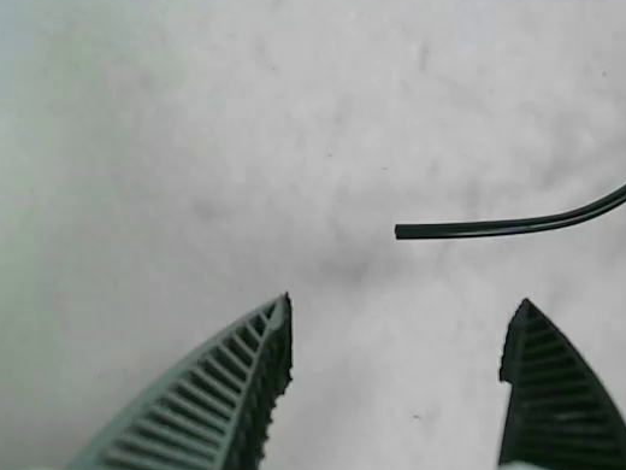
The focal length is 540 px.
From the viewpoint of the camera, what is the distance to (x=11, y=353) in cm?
16.9

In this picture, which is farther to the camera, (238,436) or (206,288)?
(206,288)

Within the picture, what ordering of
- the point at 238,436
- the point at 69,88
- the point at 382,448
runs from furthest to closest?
the point at 69,88, the point at 382,448, the point at 238,436

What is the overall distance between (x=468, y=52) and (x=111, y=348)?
0.463 feet

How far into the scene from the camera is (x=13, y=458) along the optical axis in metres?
0.165

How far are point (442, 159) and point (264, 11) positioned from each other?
0.245ft

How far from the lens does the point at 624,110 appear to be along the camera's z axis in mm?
166

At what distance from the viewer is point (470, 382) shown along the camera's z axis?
0.155 m

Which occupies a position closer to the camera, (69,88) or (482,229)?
(482,229)

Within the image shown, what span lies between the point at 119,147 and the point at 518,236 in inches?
5.01

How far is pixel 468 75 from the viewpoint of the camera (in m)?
0.165

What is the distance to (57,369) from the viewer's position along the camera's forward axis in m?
0.167

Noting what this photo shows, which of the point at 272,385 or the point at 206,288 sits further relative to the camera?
the point at 206,288

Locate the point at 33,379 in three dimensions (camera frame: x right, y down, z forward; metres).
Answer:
(-0.084, 0.043, 0.167)

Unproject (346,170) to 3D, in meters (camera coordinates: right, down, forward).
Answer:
(0.010, -0.020, 0.165)

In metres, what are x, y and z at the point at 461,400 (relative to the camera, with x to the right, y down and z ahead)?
(0.042, 0.046, 0.154)

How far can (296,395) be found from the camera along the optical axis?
158 mm

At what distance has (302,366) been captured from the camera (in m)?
0.159

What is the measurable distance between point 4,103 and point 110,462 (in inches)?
5.65

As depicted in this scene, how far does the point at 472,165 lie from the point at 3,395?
0.157 meters

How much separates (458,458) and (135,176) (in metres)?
0.127

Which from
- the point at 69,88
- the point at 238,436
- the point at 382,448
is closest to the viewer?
the point at 238,436

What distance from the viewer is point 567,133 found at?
0.166m
